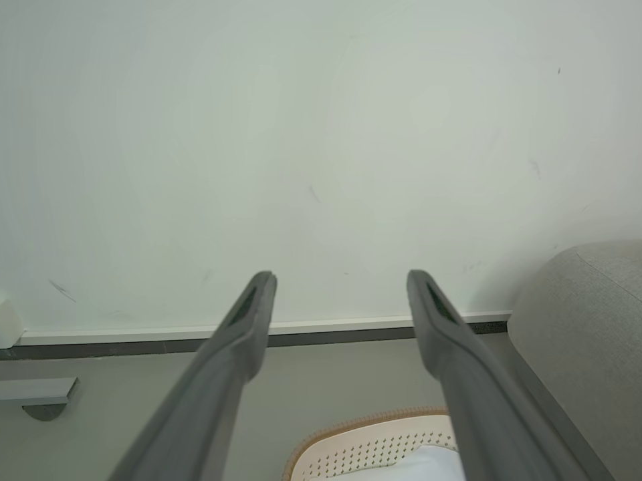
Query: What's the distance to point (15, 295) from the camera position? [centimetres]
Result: Roughly 61.8 centimetres.
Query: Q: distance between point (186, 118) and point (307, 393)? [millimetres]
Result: Somewhere around 547 millimetres.
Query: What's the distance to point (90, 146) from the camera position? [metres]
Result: The depth is 0.514 metres.
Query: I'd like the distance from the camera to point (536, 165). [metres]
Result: Its depth is about 0.614 metres.
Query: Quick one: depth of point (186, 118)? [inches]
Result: Somewhere near 20.2 inches.
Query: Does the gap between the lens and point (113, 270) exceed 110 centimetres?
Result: no
